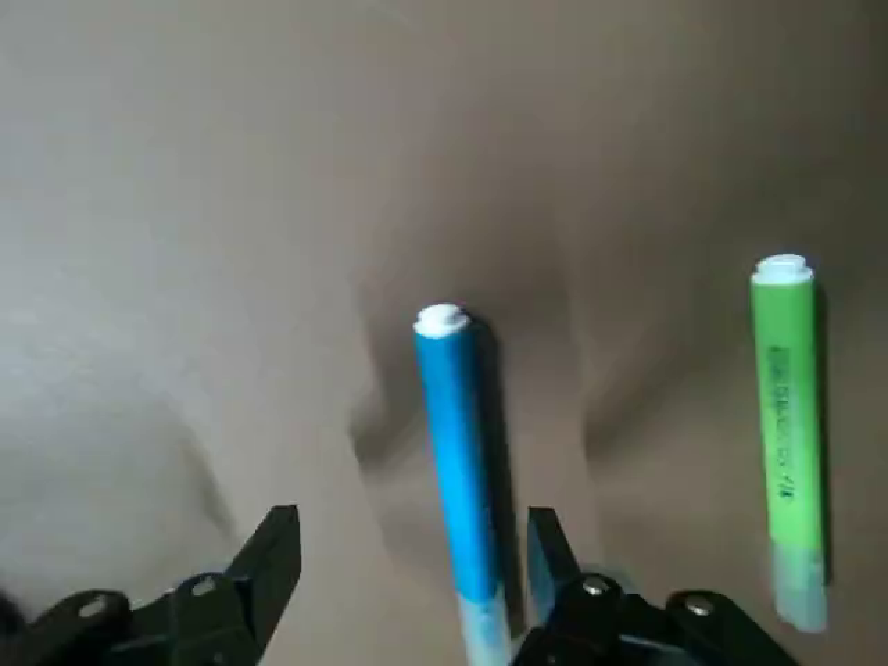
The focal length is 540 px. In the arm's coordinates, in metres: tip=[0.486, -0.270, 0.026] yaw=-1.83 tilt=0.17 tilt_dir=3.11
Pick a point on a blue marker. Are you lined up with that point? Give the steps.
Blue marker: at (459, 458)
Where the gripper would land: (417, 487)
Gap right in the picture ≈ 0.012 m
Gap up in the picture ≈ 0.016 m
Picture right, in the arm's axes = (cos(yaw), sin(yaw)) = (cos(-1.83), sin(-1.83)) = (-0.256, -0.967)
Picture up, in the arm's axes = (-sin(yaw), cos(yaw)) = (0.967, -0.256)
Move = gap right * picture right + gap up * picture up = 0.012 * (-0.256, -0.967) + 0.016 * (0.967, -0.256) = (0.012, -0.016) m
Target = tip + move = (0.486, -0.270) + (0.012, -0.016) = (0.498, -0.286) m
Distance to move = sqrt(0.012^2 + (-0.016)^2) = 0.02000 m
Lined up (within 0.02 m)? 0.02000 >= 0.02, so no
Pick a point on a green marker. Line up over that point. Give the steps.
Green marker: at (786, 432)
Where the gripper would land: (417, 487)
Gap right in the picture ≈ 0.113 m
Gap up in the picture ≈ 0.021 m
Picture right, in the arm's axes = (cos(yaw), sin(yaw)) = (cos(-1.83), sin(-1.83)) = (-0.256, -0.967)
Picture up, in the arm's axes = (-sin(yaw), cos(yaw)) = (0.967, -0.256)
Move = gap right * picture right + gap up * picture up = 0.113 * (-0.256, -0.967) + 0.021 * (0.967, -0.256) = (-0.009, -0.115) m
Target = tip + move = (0.486, -0.270) + (-0.009, -0.115) = (0.477, -0.385) m
Distance to move = sqrt((-0.009)^2 + (-0.115)^2) = 0.115 m
Lined up before the move (within 0.02 m)? 0.115 >= 0.02, so no
